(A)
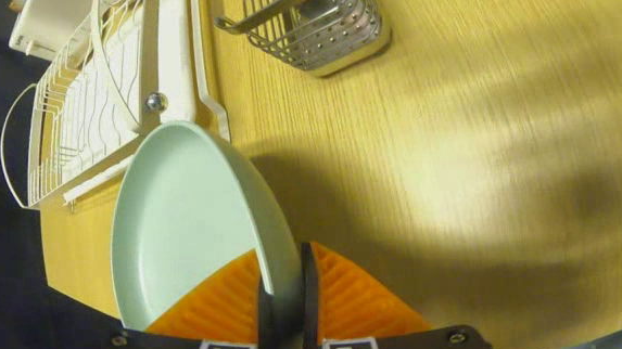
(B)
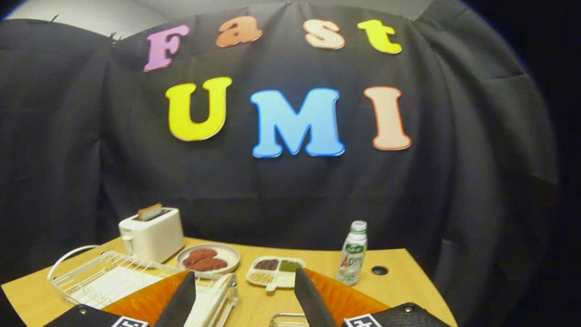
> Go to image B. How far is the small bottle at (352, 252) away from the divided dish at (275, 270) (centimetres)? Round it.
approx. 22cm
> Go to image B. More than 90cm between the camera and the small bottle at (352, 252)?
no
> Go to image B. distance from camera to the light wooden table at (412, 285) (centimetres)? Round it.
approx. 41cm
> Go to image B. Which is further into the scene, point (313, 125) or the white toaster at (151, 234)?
point (313, 125)
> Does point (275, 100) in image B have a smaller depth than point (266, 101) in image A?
no
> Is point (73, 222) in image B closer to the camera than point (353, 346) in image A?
no
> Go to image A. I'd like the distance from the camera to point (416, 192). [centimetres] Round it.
approx. 20cm
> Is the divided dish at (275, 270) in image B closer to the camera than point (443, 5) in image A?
no
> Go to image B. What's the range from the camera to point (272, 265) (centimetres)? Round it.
approx. 54cm
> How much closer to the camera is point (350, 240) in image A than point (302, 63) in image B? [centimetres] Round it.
55cm
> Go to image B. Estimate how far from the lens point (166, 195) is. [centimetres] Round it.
approx. 79cm
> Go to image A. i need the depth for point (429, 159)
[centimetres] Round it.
approx. 20cm
